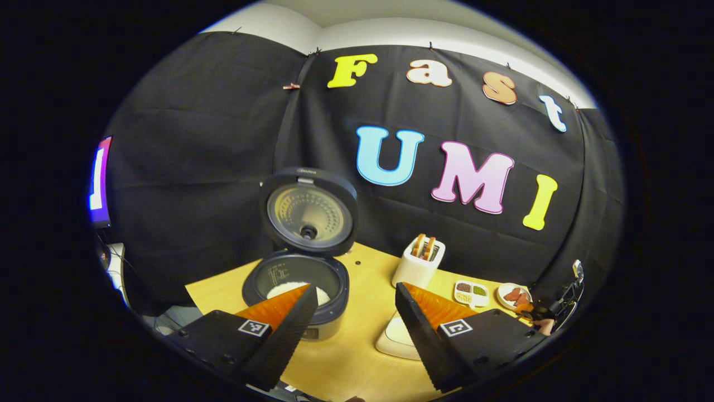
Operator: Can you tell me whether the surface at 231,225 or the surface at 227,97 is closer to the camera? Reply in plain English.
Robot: That's the surface at 227,97.
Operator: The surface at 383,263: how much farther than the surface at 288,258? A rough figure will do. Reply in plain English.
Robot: The surface at 383,263 is farther by 11 inches.
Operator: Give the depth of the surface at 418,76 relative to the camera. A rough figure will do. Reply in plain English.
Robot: 26 inches or so.
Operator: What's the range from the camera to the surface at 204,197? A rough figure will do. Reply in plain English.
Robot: That's 25 inches.
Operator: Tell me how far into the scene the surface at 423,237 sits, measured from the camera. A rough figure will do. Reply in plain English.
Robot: Maybe 23 inches.
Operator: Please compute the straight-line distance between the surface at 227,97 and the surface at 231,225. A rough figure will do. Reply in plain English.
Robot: I get 31 inches.
